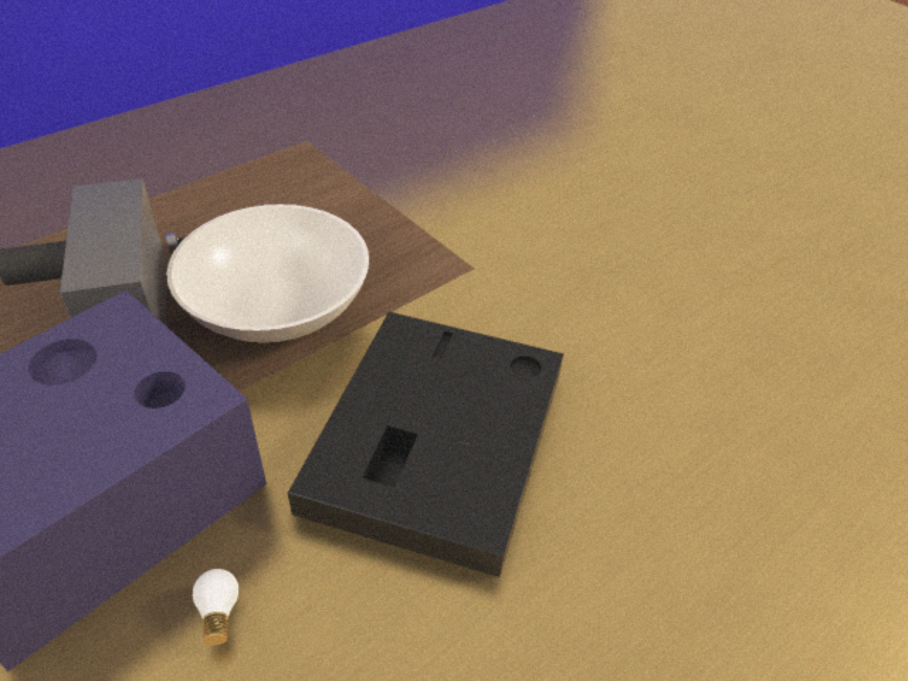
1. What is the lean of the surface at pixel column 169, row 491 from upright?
roughly 0 deg
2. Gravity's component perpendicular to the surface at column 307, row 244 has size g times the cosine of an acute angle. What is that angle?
roughly 48 deg
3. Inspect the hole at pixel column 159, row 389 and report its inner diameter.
roughly 26 mm
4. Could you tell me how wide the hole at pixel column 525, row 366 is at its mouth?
roughly 20 mm
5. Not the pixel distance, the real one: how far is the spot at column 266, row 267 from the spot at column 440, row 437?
roughly 220 mm
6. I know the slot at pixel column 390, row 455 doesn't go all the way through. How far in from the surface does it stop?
roughly 17 mm
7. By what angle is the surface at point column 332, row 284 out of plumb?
roughly 55 deg
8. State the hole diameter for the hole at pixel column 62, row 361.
roughly 35 mm
